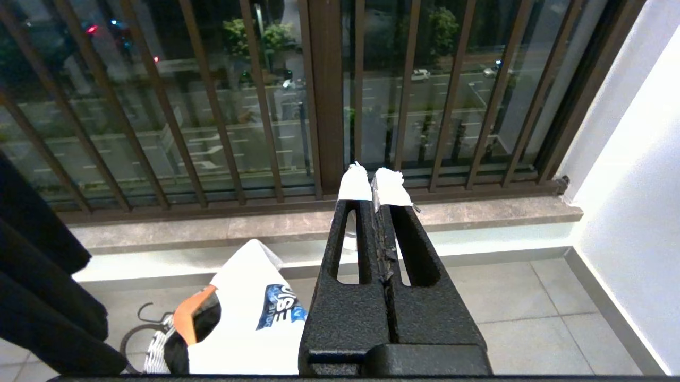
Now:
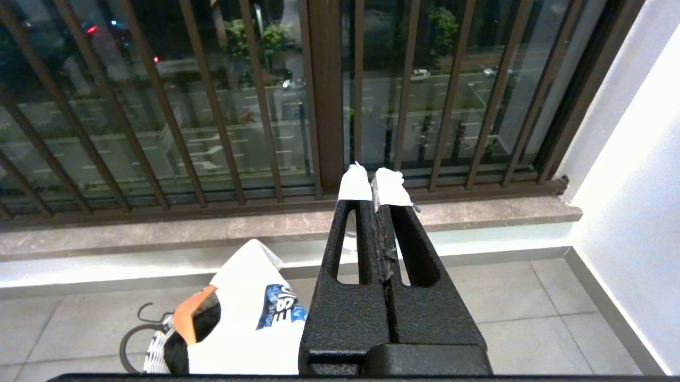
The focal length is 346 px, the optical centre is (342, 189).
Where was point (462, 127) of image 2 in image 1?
[463, 126]
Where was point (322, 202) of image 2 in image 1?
[322, 202]
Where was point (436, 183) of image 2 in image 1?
[437, 183]
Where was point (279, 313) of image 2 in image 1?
[279, 313]
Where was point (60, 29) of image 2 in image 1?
[60, 29]
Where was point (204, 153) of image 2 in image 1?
[204, 153]
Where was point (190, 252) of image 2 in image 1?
[190, 252]
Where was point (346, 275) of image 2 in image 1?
[346, 275]
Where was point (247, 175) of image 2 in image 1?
[247, 175]
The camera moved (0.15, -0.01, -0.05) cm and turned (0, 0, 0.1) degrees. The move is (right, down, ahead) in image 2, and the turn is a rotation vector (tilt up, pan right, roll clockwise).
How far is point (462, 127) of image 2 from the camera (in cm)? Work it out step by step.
In image 1: (463, 126)
Lens distortion: small
Without the rotation = (463, 126) rotated by (0, 0, -0.1) degrees = (463, 126)
Disparity in x = 463 − 462 = 1 px, too small to triangulate
Depth by eye ≈ 102.2 cm
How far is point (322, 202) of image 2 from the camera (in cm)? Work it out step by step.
In image 1: (322, 202)
Lens distortion: small
Without the rotation = (322, 202) rotated by (0, 0, -0.1) degrees = (322, 202)
Disparity in x = 322 − 322 = 0 px, too small to triangulate
Depth by eye ≈ 113.7 cm
